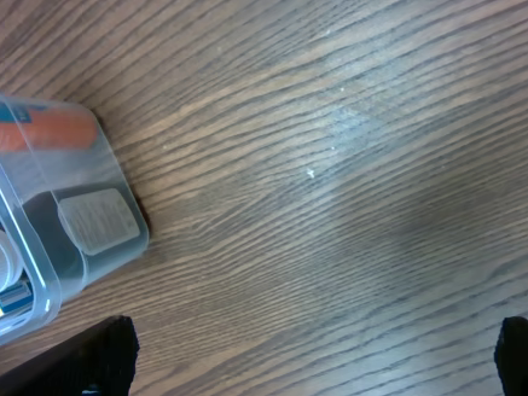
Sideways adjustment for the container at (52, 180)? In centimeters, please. Best guess: 14.0 cm left.
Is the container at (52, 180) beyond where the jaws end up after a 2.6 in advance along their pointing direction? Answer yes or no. yes
